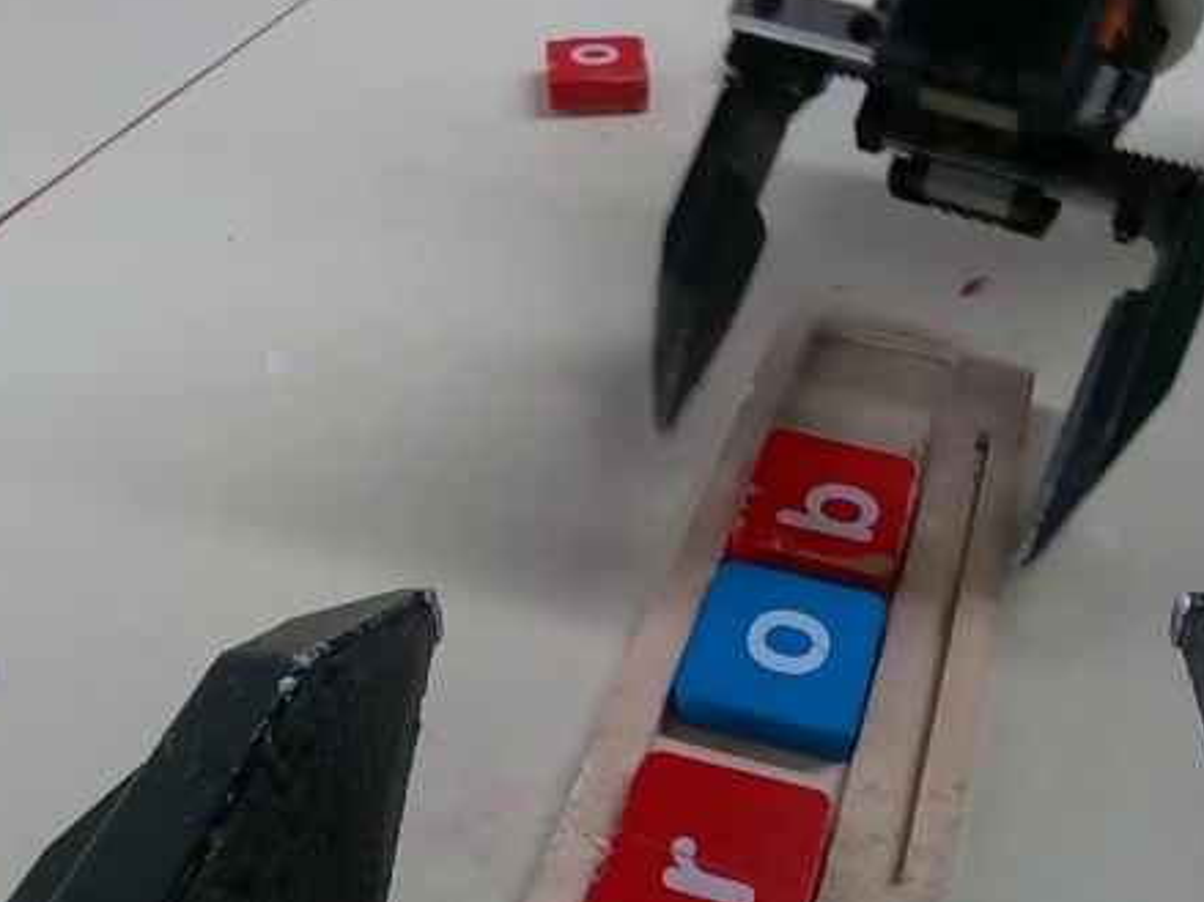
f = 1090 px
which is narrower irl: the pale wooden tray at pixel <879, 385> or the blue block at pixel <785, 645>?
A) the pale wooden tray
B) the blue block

B

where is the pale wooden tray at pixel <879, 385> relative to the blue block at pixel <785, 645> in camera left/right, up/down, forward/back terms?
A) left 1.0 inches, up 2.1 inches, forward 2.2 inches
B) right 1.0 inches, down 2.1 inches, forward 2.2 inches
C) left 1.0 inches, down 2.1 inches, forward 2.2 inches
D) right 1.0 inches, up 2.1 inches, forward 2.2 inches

D

